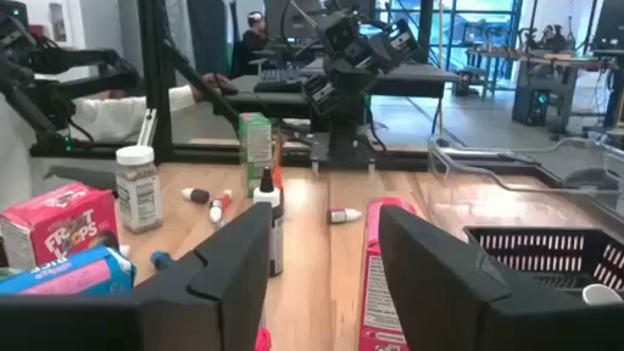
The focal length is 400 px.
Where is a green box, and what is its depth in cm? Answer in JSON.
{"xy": [255, 128], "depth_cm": 60.6}
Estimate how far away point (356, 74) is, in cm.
56.8
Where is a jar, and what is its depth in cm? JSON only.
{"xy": [138, 173], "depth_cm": 49.4}
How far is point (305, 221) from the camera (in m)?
0.556
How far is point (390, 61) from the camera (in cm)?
56.4
